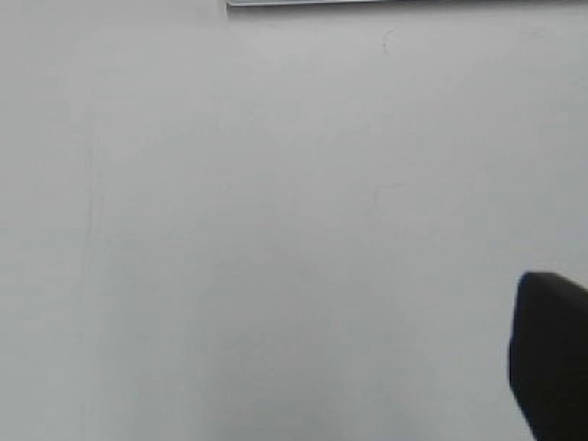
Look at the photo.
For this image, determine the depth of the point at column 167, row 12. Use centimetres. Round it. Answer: 50 cm.
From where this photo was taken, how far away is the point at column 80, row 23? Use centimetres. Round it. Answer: 49 cm.
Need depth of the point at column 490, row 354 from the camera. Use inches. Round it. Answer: 15 in.
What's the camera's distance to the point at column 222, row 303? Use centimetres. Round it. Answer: 39 cm.
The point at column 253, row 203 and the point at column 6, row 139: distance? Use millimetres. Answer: 160 mm.
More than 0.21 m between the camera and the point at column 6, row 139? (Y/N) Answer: Y.
